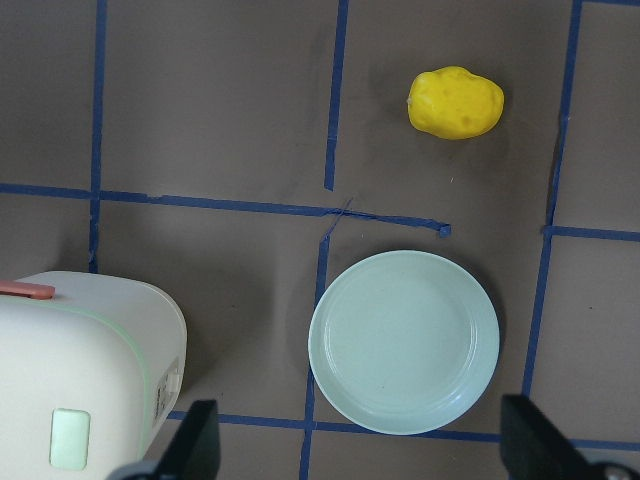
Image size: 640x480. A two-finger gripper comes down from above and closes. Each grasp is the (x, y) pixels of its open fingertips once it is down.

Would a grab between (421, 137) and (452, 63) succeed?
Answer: Yes

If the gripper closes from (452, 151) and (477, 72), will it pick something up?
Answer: Yes

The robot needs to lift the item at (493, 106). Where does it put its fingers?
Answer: [[434, 147], [468, 65]]

